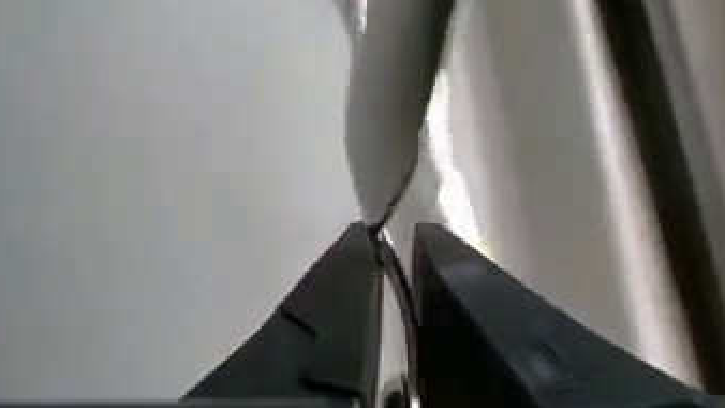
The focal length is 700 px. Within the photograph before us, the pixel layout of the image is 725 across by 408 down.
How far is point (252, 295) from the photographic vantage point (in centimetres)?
14.3

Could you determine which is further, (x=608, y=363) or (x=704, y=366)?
(x=704, y=366)

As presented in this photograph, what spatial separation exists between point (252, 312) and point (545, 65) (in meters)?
0.109

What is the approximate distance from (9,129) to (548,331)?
9.6 centimetres

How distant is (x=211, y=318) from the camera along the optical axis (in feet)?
0.448

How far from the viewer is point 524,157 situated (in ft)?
0.643

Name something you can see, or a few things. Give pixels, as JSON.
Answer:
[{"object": "fork", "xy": [404, 82]}]

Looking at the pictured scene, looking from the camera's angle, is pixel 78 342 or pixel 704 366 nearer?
pixel 78 342

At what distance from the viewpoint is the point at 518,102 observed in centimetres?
19.6

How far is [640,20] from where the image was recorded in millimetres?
234

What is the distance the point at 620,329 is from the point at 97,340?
0.436 ft

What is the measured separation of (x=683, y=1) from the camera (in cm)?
202.3

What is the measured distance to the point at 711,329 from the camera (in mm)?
241

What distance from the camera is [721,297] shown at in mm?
242

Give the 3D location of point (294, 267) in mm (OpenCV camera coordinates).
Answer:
(-14, 13, 149)

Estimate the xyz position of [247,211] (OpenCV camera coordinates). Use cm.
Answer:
(-2.4, 0.1, 14.4)

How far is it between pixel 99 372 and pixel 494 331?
3.16 inches

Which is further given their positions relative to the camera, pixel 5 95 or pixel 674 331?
pixel 674 331
